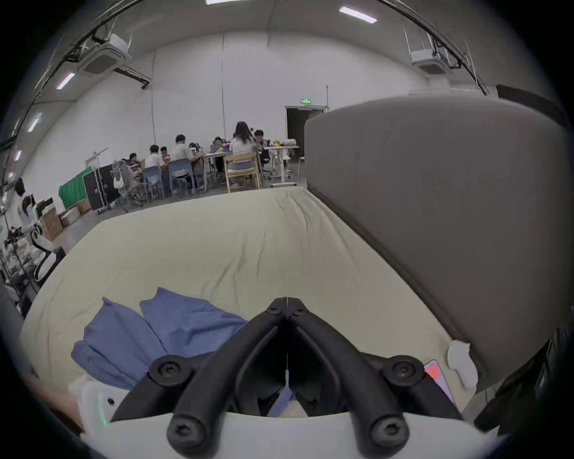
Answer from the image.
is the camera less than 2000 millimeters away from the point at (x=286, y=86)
No.
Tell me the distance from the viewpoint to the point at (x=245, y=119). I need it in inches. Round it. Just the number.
188
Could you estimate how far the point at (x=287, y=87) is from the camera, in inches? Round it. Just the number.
177
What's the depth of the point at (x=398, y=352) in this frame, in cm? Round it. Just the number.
23
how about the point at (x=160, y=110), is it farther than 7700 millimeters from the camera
No.
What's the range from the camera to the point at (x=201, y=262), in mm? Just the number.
525
